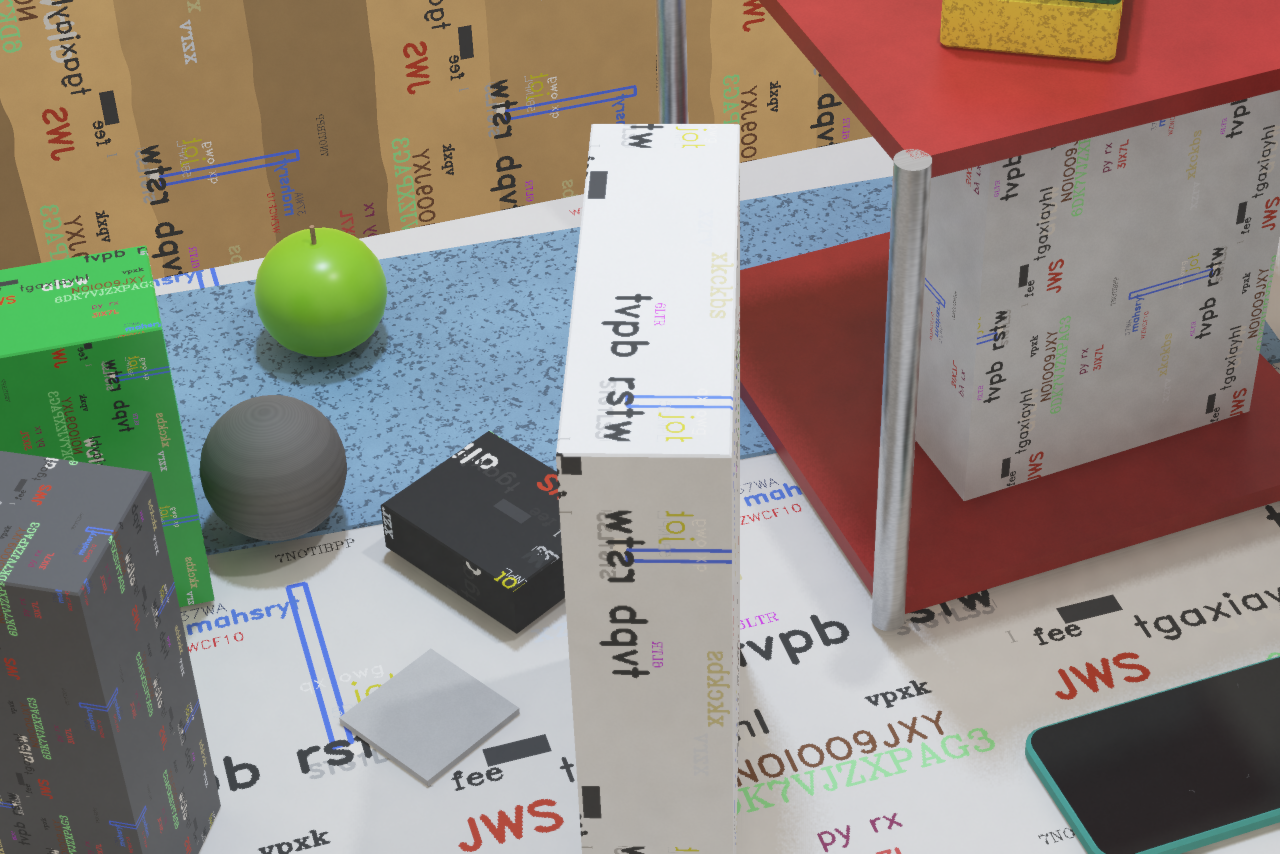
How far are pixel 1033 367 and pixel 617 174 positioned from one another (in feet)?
0.94

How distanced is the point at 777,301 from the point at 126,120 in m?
0.58

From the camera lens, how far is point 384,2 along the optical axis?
1627 millimetres

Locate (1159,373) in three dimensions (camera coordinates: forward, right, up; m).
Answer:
(1.121, 0.238, 0.025)

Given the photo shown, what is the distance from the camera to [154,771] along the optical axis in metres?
0.93

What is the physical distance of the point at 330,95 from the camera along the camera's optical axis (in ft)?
5.44

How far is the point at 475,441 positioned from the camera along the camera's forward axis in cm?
113.7

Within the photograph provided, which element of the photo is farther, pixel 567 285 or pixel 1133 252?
pixel 567 285

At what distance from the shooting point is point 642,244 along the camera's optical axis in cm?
84.1

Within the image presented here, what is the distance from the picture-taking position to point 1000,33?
970mm

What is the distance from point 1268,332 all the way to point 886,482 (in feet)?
1.00

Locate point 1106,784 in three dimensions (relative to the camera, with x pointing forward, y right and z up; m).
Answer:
(0.996, 0.190, -0.146)

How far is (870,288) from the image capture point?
1.25m

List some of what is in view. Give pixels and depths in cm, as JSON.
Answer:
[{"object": "box", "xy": [1097, 294], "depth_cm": 107.2}]

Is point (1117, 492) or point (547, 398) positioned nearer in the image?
point (1117, 492)

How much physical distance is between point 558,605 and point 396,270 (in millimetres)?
267

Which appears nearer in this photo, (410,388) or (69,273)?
(69,273)

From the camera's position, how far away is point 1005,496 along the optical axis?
112.3 cm
